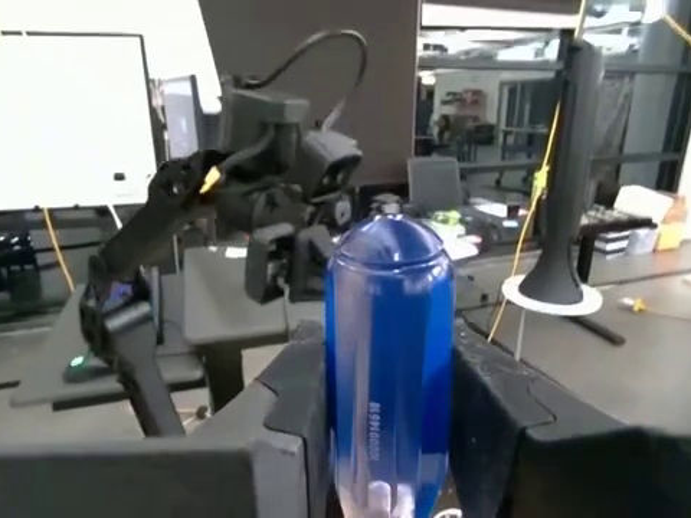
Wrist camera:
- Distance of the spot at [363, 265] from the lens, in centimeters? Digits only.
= 8.0
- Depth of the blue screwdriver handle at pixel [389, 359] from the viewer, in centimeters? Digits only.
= 8.0
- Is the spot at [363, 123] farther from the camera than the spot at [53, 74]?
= Yes
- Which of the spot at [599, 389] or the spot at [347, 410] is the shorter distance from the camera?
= spot at [347, 410]
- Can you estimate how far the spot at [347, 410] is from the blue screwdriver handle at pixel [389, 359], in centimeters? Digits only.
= 1.4
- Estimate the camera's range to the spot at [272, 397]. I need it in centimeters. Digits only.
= 6.7
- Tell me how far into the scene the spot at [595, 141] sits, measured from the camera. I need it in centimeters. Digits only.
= 171.9
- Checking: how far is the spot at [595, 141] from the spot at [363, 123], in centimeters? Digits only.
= 194.4
